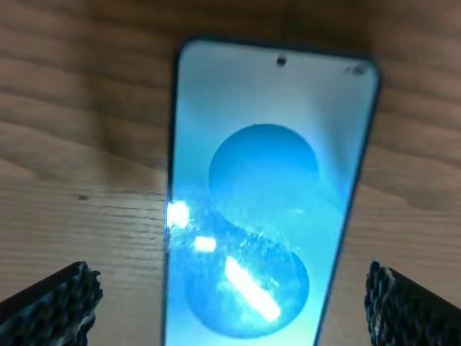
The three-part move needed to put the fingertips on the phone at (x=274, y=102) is 0.6 inches to the right, 1.8 inches up and 1.7 inches forward.
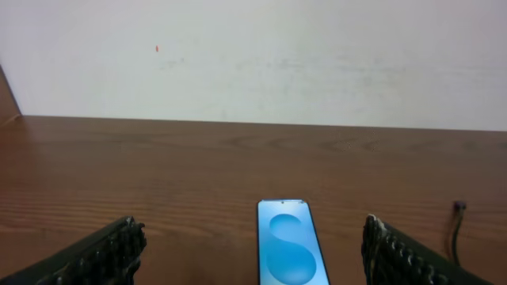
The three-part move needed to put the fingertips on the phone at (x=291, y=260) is 1.6 inches to the right, 6.9 inches down and 5.1 inches forward.
